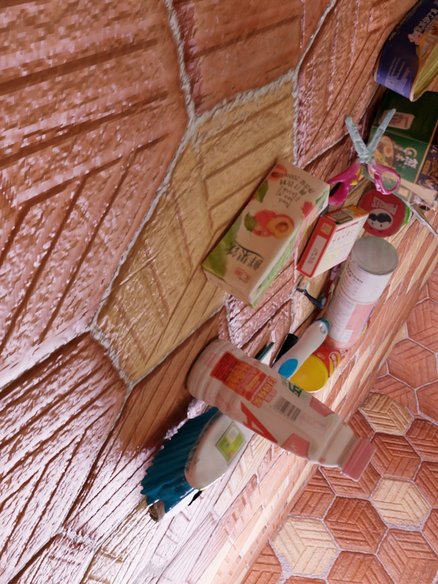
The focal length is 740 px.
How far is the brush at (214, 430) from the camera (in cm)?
84.3
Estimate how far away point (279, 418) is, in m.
0.71
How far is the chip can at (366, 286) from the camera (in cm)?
114.5
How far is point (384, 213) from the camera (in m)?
1.11
